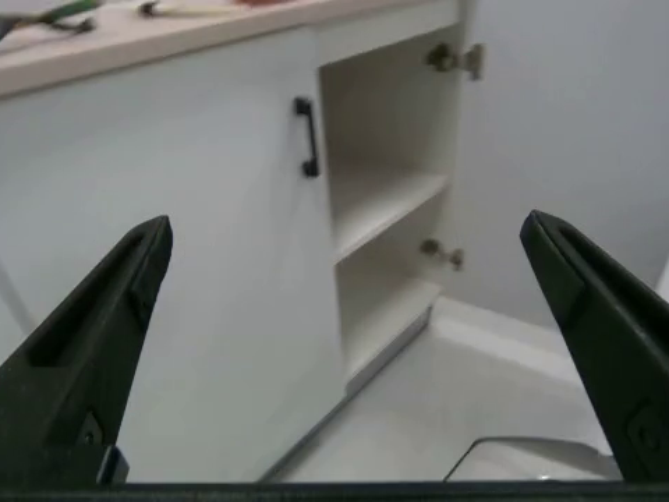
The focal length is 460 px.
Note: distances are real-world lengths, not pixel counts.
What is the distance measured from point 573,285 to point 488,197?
853mm

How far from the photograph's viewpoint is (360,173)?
1.00 metres

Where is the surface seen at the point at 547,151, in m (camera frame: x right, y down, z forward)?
(0.371, -0.174, 0.814)

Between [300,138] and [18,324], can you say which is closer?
[18,324]

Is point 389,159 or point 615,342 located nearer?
point 615,342

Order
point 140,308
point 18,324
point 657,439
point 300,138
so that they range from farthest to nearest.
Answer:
1. point 300,138
2. point 18,324
3. point 140,308
4. point 657,439

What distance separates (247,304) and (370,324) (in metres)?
0.45

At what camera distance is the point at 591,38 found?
70.2 cm

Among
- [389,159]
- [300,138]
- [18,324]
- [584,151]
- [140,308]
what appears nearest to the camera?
[140,308]

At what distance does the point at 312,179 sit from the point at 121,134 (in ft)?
0.87

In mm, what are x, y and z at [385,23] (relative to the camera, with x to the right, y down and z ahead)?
(68, -308, 622)

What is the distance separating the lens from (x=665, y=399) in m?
0.08

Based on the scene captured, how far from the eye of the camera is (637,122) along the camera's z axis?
72.0 centimetres

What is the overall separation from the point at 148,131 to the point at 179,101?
43mm

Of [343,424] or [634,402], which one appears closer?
[634,402]

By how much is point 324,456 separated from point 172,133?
68.2 centimetres

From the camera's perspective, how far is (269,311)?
25.05 inches

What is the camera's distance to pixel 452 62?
82.6cm

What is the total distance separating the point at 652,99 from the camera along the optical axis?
696 mm

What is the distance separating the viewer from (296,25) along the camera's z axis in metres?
0.51

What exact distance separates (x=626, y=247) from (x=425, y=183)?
0.37 m

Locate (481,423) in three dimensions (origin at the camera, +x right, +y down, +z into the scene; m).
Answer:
(0.296, 0.347, 0.925)

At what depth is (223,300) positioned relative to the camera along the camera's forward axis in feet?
1.86
